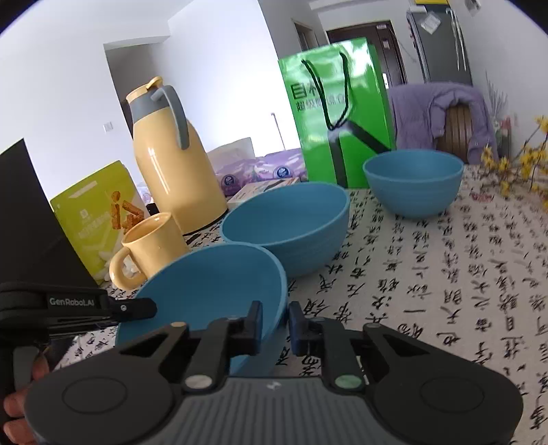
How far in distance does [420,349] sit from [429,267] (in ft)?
0.695

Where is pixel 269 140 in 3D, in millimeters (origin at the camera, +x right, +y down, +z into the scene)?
(-65, -1251, 2813)

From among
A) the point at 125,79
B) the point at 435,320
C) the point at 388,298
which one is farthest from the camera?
the point at 125,79

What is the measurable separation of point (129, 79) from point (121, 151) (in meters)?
1.977

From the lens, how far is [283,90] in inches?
93.20

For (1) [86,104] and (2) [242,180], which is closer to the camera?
(2) [242,180]

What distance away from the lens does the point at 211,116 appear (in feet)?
9.575

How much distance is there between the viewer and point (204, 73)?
100.55 inches

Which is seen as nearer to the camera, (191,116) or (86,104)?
(86,104)

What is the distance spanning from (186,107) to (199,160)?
3.258m

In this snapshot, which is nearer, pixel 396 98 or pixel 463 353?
pixel 463 353

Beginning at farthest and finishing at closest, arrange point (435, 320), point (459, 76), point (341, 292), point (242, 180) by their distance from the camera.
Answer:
point (459, 76) → point (242, 180) → point (341, 292) → point (435, 320)

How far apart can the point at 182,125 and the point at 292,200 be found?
239 millimetres

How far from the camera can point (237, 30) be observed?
81.34 inches

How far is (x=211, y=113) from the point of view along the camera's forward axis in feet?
9.473

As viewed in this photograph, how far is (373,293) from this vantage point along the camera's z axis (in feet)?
0.780

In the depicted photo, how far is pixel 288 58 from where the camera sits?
370 mm

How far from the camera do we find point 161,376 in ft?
0.179

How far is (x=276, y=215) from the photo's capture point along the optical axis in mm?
351

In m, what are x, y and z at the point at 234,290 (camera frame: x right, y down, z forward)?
(-0.035, 0.038, 0.217)

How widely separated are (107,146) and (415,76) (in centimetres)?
465.3

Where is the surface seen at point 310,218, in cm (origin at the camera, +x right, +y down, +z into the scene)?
(4.8, -3.9, 34.5)

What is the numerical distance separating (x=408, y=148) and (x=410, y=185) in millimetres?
798
